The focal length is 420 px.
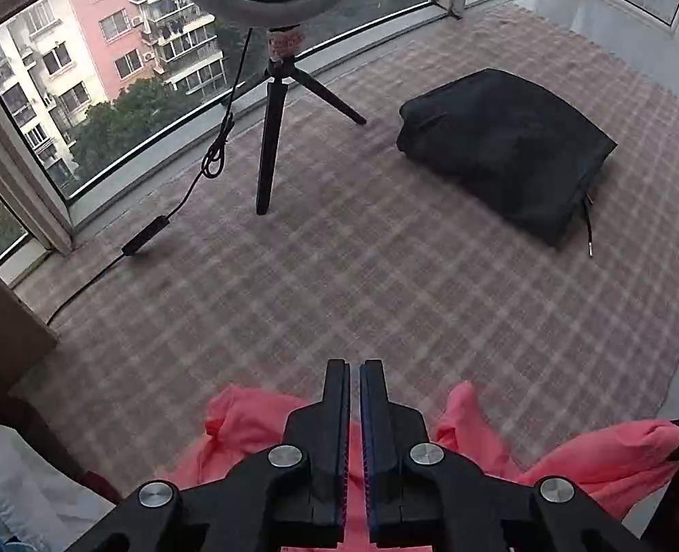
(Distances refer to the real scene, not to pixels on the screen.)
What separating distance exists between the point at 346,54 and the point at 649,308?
0.620 metres

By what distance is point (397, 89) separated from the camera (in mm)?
619

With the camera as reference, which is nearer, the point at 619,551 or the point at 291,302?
the point at 619,551

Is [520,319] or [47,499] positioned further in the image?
[520,319]

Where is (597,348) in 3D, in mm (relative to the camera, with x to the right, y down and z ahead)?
(287, 85, 401)

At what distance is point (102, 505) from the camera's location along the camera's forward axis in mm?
303

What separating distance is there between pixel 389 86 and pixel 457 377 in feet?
1.531

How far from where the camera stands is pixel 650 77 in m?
0.674

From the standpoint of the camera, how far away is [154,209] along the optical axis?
1.688ft

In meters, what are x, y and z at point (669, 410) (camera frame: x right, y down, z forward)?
(0.381, 0.164, 0.356)

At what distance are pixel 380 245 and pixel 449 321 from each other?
11.8 centimetres

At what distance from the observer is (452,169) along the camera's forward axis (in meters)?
0.511

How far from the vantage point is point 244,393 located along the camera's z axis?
0.365 m

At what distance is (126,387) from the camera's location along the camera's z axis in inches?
15.72

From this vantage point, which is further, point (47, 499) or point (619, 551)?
point (47, 499)

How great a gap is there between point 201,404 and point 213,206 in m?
0.249

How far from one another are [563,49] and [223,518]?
962 mm

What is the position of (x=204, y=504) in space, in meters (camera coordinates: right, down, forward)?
(-0.027, 0.045, 0.070)

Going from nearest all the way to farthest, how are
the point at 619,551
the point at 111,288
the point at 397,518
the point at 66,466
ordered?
the point at 619,551, the point at 397,518, the point at 66,466, the point at 111,288

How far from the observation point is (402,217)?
1.622ft

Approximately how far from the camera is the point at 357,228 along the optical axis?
0.488m

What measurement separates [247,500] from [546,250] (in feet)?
1.588

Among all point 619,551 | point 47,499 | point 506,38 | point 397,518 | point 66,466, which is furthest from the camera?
point 506,38
